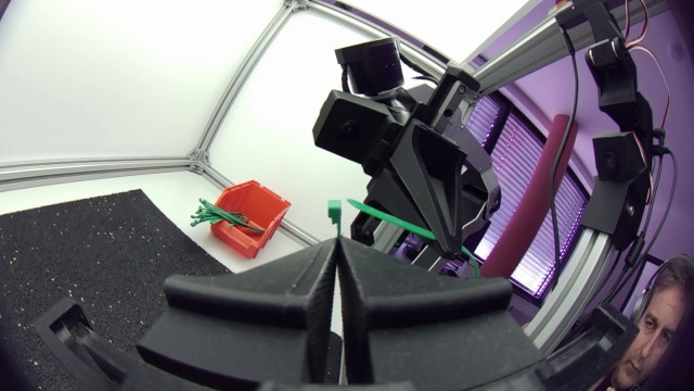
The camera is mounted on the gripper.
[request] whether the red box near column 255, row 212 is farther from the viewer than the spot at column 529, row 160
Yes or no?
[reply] no
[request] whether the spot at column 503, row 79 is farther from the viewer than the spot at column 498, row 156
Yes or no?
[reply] no
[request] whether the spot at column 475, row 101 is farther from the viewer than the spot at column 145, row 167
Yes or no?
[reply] yes
